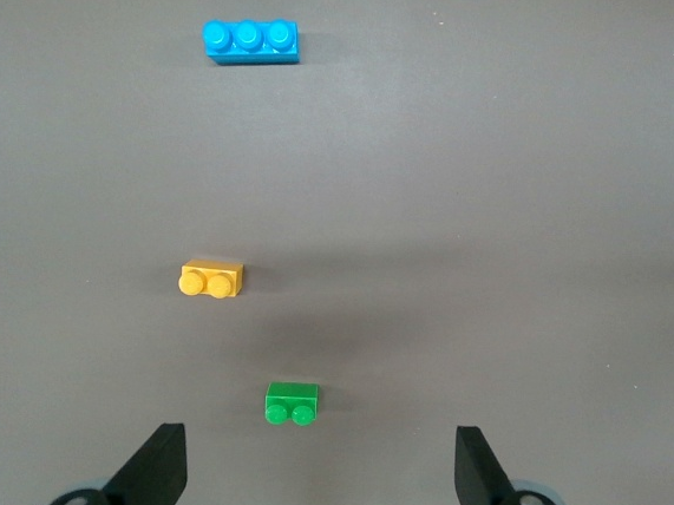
Q: Can you measure pixel (532, 305) to pixel (198, 464)? Answer in cm.
A: 49.4
Q: How far does the camera sit from pixel (198, 82)? Answer in cm.
A: 51.9
Q: What is the distance between the camera and pixel (532, 305)? Answer in cm.
A: 57.6
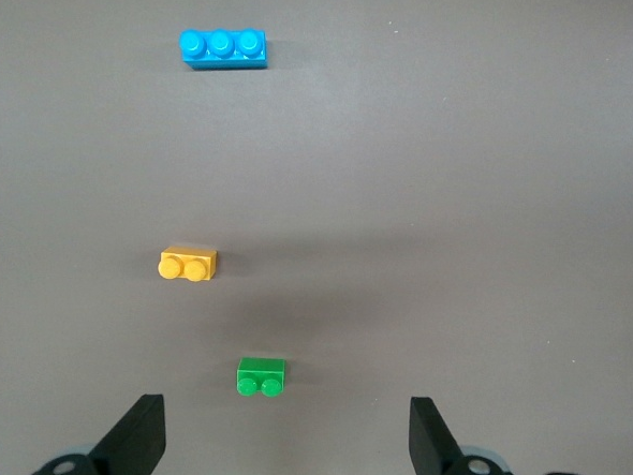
Q: Can you measure pixel (40, 237) to pixel (29, 124)? Answer in cm.
A: 14.3
Q: How far does the camera sit from pixel (29, 124)? Answer in cm.
A: 51.6
Q: What is the distance between the camera and pixel (534, 227)? Answer in cm.
A: 57.1
